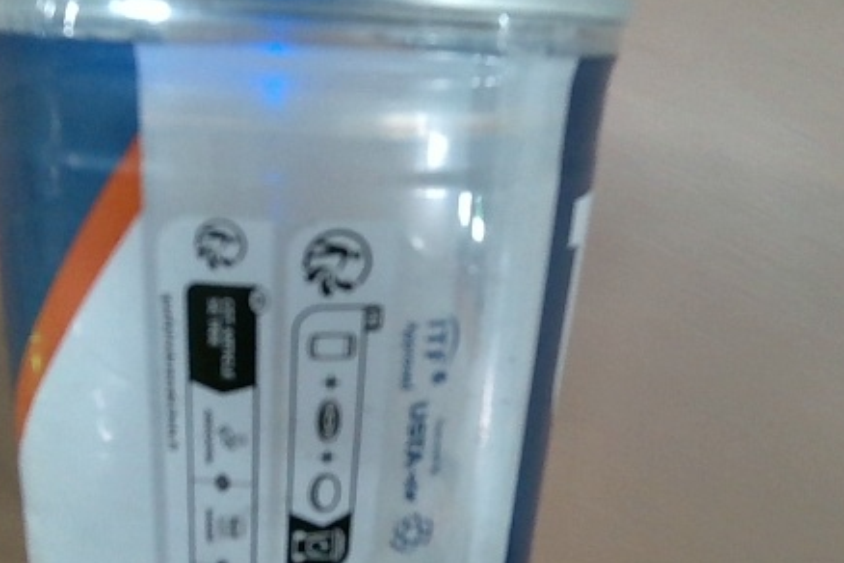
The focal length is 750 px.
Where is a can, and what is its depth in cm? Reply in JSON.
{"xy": [291, 186], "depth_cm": 7.2}
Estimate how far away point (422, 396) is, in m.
0.080
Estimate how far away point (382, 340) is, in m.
0.076
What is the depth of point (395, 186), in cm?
7.5
